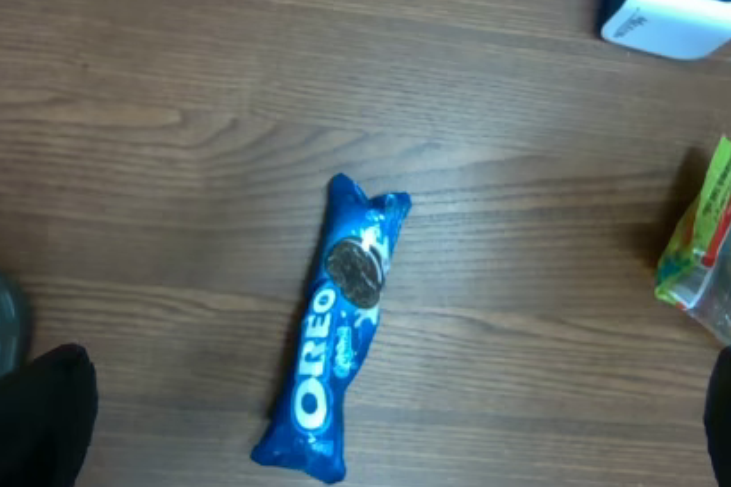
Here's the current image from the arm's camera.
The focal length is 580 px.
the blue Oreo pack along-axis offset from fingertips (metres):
0.18
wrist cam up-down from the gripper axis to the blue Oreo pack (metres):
down: 0.24
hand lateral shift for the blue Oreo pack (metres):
left: 0.06
